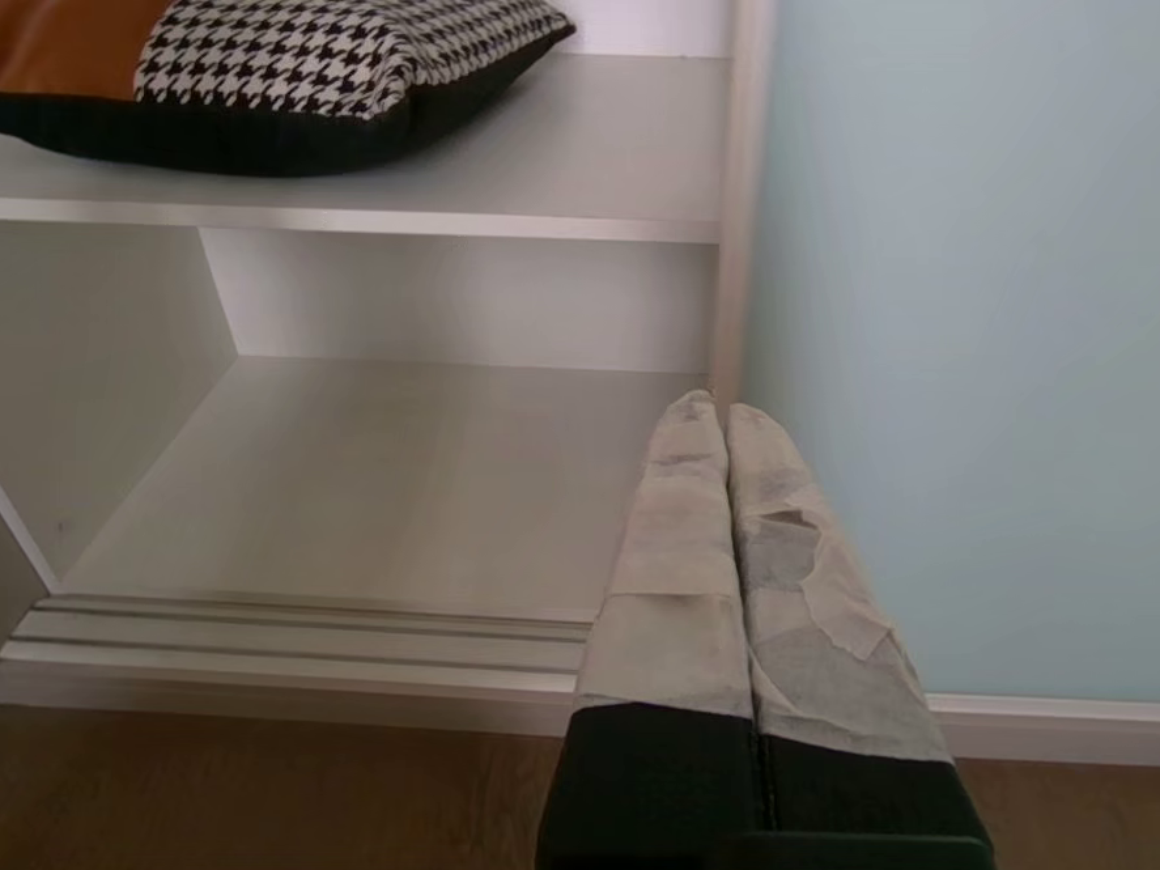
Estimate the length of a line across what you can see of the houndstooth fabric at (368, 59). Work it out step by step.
True size ≈ 26.5 cm
Endpoints: (140, 59), (500, 59)
Apparent size = 500 − 140 = 360 px
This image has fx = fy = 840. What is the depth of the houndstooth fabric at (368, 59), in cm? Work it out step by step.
Distance = focal length × true size ÷ apparent size = 840 × 26.5 ÷ 360 = 61.8 cm
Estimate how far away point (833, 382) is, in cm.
58.1
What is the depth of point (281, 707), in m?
0.854
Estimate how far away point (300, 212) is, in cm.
61.9
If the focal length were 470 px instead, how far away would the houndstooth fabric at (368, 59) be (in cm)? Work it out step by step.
Distance = focal length × true size ÷ apparent size = 470 × 26.5 ÷ 360 = 34.6 cm
